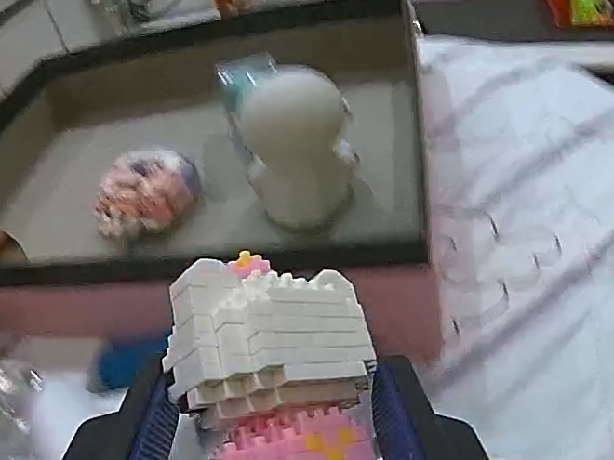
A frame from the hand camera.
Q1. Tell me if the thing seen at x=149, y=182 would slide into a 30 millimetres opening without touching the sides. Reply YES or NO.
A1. NO

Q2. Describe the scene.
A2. A gripper holds a white and pink figure built from small blocks, with a pink and yellow piece on its head. Behind it is an open box with a dark rim and pinkish sides, containing a plain white figurine and a mottled pink and white item. A white cloth with grey markings lies to the right.

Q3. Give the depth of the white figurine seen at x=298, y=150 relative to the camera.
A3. Roughly 242 millimetres from the viewpoint.

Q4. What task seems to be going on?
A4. A gripper seems to be moving a white and pink block-built figure near an open box.

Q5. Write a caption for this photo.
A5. A gripper holds a block-built figure in front of an open box with a white figurine inside.

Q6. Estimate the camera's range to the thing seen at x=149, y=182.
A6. 290 millimetres.

